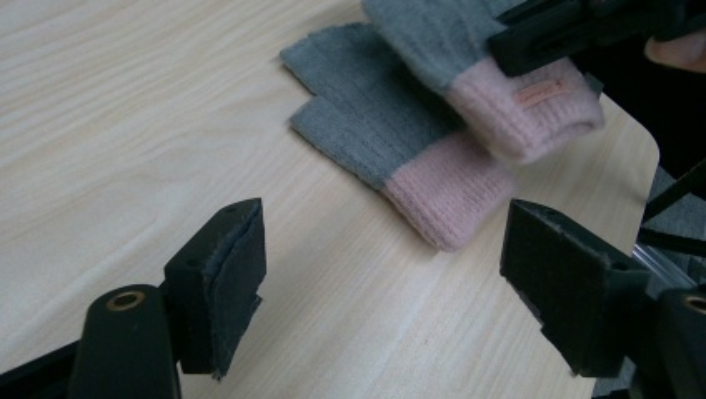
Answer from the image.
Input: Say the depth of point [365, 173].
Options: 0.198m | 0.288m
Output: 0.198m
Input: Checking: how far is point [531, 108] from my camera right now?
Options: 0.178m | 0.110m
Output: 0.178m
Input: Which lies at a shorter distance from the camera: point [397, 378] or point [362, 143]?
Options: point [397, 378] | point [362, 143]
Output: point [397, 378]
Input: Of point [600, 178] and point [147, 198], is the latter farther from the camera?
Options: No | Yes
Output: No
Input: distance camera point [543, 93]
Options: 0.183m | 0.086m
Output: 0.183m
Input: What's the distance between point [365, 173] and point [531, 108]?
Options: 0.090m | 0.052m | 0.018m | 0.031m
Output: 0.090m
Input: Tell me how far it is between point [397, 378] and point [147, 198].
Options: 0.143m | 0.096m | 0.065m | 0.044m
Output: 0.143m
